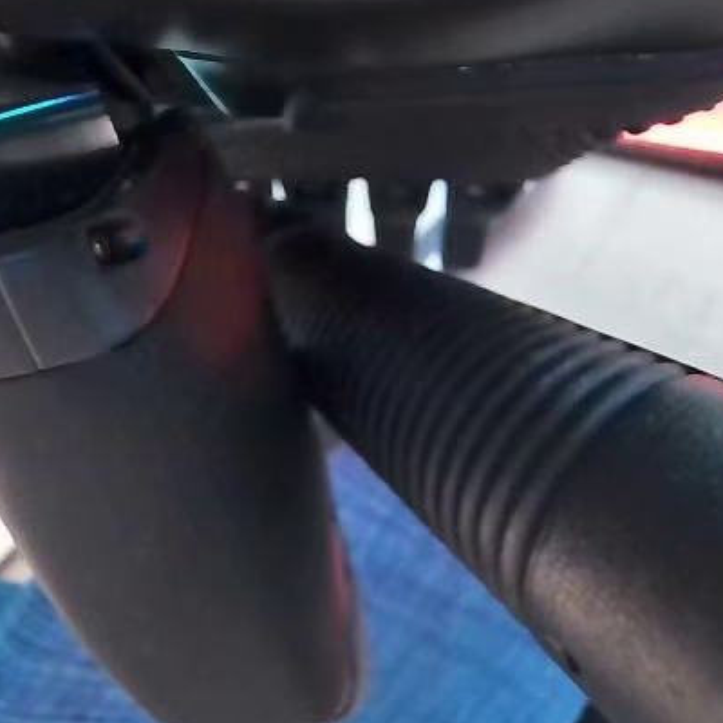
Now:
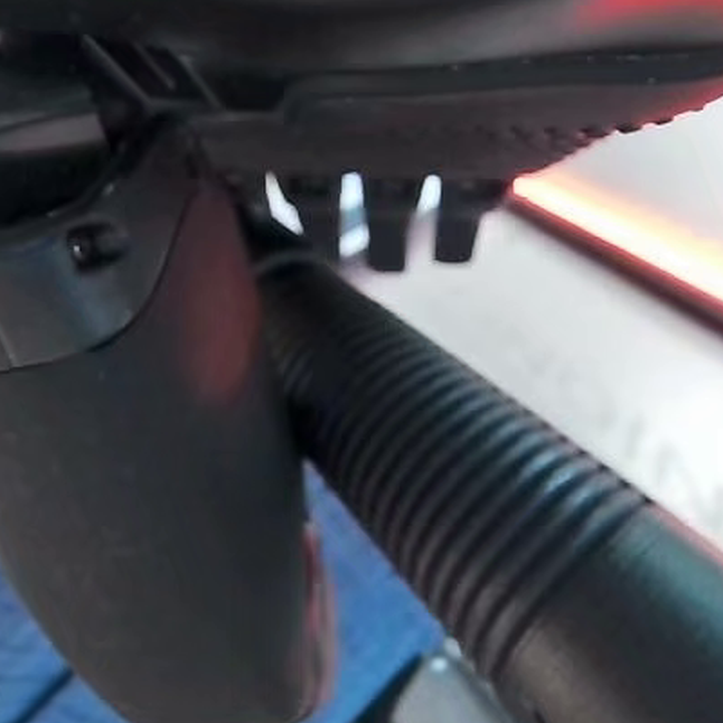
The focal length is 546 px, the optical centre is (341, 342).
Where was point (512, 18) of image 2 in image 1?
on the gripper
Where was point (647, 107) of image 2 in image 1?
on the gripper
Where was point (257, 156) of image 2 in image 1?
on the gripper
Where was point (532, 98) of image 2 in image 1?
on the gripper
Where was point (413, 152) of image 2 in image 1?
on the gripper
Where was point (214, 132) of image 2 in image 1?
on the gripper
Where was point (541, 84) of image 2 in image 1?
on the gripper
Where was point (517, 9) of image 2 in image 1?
on the gripper
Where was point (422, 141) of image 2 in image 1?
on the gripper
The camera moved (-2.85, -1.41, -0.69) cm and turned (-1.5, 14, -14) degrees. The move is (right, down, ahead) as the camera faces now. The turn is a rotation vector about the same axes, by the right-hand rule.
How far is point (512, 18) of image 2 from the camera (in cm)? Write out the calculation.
Match in image 1: it moves with the camera, so can't triangulate
Depth by eye ≈ 4.8 cm
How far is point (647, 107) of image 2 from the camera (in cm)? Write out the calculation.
Match in image 1: it moves with the camera, so can't triangulate
Depth by eye ≈ 6.0 cm
